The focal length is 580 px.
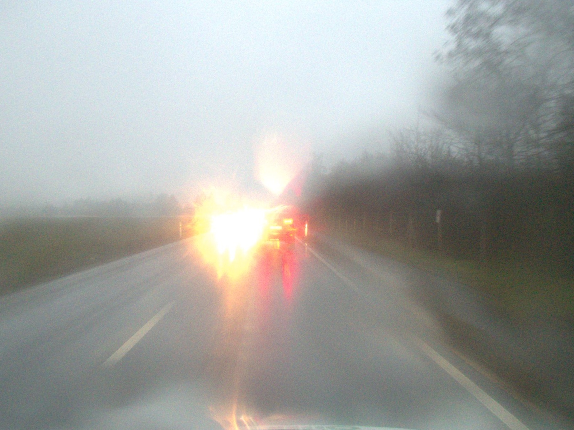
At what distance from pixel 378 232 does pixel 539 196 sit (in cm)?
2209

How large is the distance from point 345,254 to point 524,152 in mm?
7005

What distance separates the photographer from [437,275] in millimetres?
17065

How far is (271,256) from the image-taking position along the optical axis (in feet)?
83.5

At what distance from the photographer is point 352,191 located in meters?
48.0

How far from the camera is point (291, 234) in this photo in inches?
1002

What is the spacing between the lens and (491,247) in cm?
1930

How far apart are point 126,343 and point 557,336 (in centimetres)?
598

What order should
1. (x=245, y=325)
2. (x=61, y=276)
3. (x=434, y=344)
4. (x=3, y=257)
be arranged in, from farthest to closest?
(x=3, y=257)
(x=61, y=276)
(x=245, y=325)
(x=434, y=344)

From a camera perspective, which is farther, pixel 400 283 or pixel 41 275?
pixel 41 275

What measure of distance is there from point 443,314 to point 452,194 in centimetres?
1611

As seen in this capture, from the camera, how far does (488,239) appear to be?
19.1m

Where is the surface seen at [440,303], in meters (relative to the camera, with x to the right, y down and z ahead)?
(2.87, 1.58, 10.87)

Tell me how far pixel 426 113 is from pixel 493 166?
1263 cm

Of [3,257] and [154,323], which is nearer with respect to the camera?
[154,323]

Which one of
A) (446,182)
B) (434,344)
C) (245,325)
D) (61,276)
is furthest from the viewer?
(446,182)

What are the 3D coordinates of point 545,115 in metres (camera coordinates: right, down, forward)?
(6.66, -2.45, 14.93)

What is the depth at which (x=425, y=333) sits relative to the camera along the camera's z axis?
24.2 ft

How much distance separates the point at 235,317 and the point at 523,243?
12.5 meters

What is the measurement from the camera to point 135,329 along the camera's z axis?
288 inches

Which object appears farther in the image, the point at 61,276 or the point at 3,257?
the point at 3,257

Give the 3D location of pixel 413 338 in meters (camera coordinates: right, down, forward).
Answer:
(1.54, 1.45, 7.10)

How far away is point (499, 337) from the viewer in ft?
26.3
